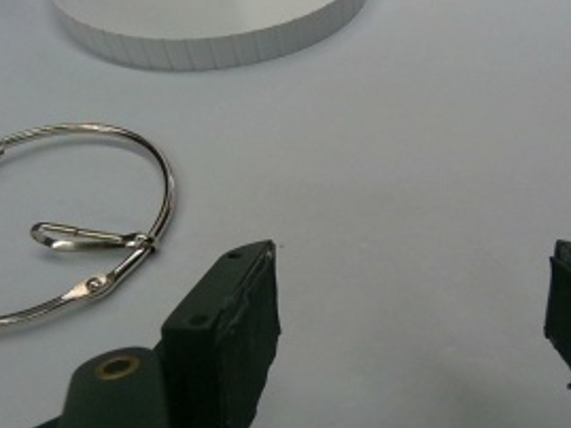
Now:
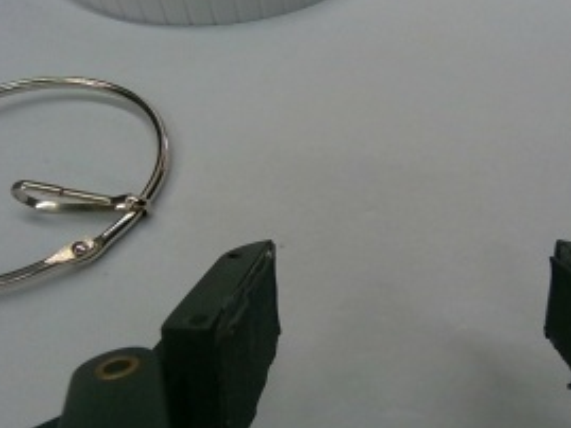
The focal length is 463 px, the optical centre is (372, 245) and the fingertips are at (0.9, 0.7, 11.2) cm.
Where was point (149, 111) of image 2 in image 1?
[156, 153]
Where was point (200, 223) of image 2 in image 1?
[205, 257]
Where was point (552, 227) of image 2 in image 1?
[540, 241]
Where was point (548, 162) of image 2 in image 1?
[534, 180]
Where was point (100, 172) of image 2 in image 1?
[112, 212]
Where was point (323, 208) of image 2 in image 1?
[320, 238]
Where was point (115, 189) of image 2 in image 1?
[126, 228]
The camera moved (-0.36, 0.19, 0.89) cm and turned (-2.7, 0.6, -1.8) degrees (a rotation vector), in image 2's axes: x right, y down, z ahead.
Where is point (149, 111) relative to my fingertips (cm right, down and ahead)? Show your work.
In image 1: (156, 153)
Lens distortion: small
Corrected for the turn = (156, 153) rotated by (2.7, -0.6, 1.8) degrees = (151, 123)
Parallax in y = 123 - 111 = 12 px
Pixels from centre = 123 - 245 = -122 px
Depth = (focal length · move down - pixels from centre · move ahead) / parallax = (463 · 0.19 - (-122) · 0.89) / 12 = (87.97 - (-108.58)) / 12 = 196.55 / 12 = 16.4 cm
Right of the camera = (x - centre x) · depth / focal length = (149 - 372) · 16.4 / 463 = -7.9 cm
Down from the camera = (y - centre y) · depth / focal length = (111 - 245) · 16.4 / 463 = -4.7 cm
Offset = (right, down, depth) - fingertips = (-7.9, -4.7, 16.4) - (0.9, 0.7, 11.2) = (-8.8, -5.4, 5.2) cm
Between the fingers? no
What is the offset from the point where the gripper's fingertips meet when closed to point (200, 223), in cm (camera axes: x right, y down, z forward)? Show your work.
In image 1: (205, 257)
Lens distortion: small
Corrected for the turn = (205, 257) rotated by (2.7, -0.6, 1.8) degrees = (200, 230)
Parallax in y = 230 - 223 = 7 px, too small to triangulate
Depth by eye ≈ 14.3 cm
Right of the camera = (x - centre x) · depth / focal length = (200 - 372) · 14.3 / 463 = -5.3 cm
Down from the camera = (y - centre y) · depth / focal length = (223 - 245) · 14.3 / 463 = -0.7 cm
Offset = (right, down, depth) - fingertips = (-5.3, -0.7, 14.3) - (0.9, 0.7, 11.2) = (-6.2, -1.4, 3.1) cm
Between the fingers? no
